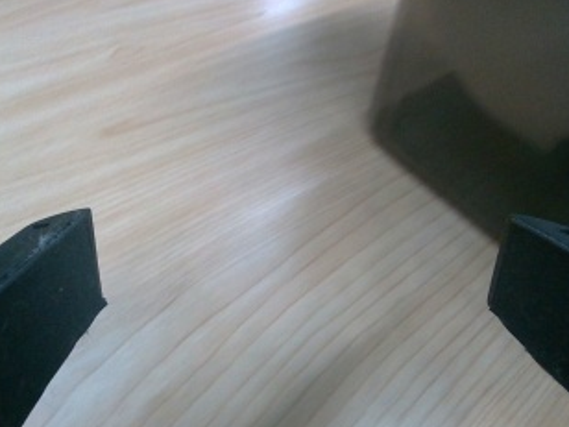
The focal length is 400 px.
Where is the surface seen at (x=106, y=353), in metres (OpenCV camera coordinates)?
(-0.059, 0.046, 0.128)

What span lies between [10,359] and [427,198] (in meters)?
0.174

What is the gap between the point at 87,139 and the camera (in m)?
0.182

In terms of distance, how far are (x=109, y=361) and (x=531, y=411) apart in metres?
0.141

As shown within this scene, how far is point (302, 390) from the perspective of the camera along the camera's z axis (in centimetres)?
13.1

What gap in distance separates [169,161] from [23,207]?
6.3cm

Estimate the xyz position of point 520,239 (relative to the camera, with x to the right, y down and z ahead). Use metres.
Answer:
(0.049, 0.005, 0.087)

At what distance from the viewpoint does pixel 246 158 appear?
190 mm

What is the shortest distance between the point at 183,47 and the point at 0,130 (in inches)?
4.40

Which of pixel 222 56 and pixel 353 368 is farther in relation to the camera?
pixel 222 56

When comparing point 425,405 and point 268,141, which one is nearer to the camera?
point 425,405

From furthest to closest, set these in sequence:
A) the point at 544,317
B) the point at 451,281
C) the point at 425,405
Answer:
1. the point at 451,281
2. the point at 425,405
3. the point at 544,317

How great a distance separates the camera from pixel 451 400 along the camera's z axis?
0.451ft

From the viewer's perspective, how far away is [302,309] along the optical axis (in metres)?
0.148

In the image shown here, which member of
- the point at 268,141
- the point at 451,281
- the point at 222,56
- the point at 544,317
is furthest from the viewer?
the point at 222,56

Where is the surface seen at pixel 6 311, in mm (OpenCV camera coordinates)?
(-43, 15, 59)

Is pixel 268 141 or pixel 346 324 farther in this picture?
pixel 268 141

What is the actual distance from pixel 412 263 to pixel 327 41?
6.51 inches

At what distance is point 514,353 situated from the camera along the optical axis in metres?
0.151

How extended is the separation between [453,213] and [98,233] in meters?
0.155

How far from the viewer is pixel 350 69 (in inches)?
9.76

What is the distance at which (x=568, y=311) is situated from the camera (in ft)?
0.253

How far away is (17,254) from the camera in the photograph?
66 mm
